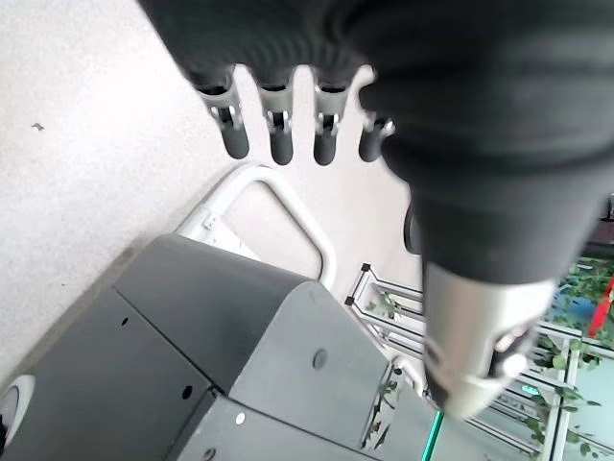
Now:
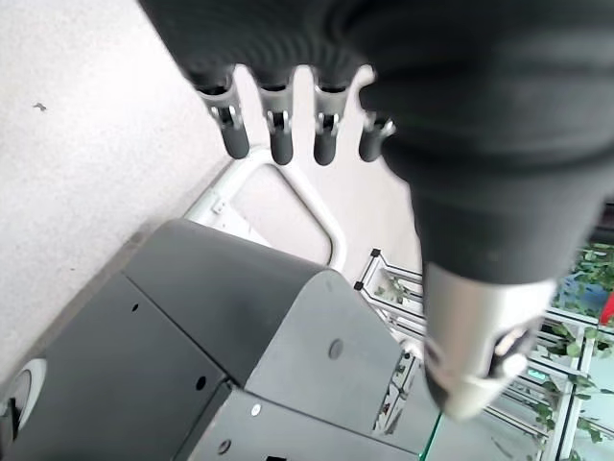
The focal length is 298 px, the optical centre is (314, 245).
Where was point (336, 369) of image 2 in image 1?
[320, 379]
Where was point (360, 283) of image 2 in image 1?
[351, 298]
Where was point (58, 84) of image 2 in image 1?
[55, 106]
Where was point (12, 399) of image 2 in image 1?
[0, 415]
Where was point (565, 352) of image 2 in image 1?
[552, 365]
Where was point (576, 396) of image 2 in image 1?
[563, 408]
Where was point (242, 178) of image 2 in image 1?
[233, 194]
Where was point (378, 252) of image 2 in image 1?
[368, 266]
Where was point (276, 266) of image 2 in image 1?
[263, 279]
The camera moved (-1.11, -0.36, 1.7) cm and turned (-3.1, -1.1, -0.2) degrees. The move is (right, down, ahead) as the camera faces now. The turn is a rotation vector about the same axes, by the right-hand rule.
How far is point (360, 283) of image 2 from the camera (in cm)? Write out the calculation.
Match in image 1: (351, 298)
Lens distortion: small
Corrected for the turn = (351, 298) rotated by (3.1, 1.1, 0.2) degrees = (356, 282)
Parallax in x = 356 - 360 = -4 px, too small to triangulate
Depth ≈ 131.6 cm
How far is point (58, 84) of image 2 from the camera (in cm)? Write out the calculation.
Match in image 1: (55, 106)
Lens distortion: small
Corrected for the turn = (55, 106) rotated by (3.1, 1.1, 0.2) degrees = (59, 87)
Parallax in y = 87 - 84 = 3 px, too small to triangulate
Depth ≈ 47.4 cm
